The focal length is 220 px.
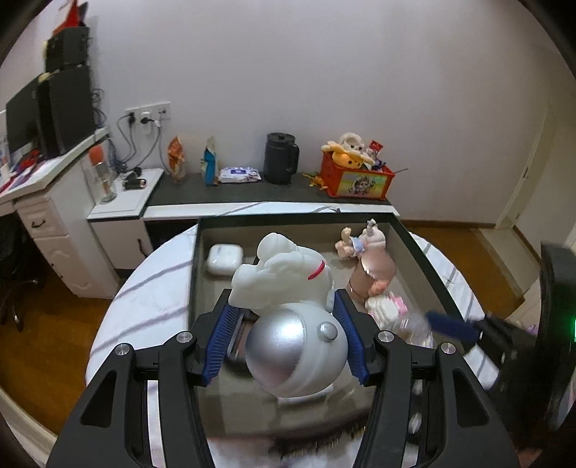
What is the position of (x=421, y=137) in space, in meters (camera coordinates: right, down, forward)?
(0.854, -0.613, 1.074)

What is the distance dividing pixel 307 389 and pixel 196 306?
146 mm

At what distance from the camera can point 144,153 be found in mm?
913

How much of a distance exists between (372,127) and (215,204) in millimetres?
893

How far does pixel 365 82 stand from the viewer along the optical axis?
0.847 meters

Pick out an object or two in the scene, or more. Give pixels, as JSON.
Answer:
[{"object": "white astronaut figurine", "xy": [288, 306]}]

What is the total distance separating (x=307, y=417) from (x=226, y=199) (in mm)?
859

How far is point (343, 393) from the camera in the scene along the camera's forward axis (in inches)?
6.65

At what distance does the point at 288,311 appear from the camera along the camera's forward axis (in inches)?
3.71

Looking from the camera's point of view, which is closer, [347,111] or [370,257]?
[370,257]

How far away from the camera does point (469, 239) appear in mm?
1652

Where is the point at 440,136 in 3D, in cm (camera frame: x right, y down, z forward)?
(103.3, -65.4, 107.4)

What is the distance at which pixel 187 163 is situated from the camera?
1.010m

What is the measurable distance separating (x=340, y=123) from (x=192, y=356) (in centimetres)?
115.8

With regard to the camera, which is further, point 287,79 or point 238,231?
point 287,79

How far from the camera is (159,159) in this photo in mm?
963

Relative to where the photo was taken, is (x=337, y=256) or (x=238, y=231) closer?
(x=238, y=231)

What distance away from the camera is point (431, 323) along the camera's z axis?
0.519ft
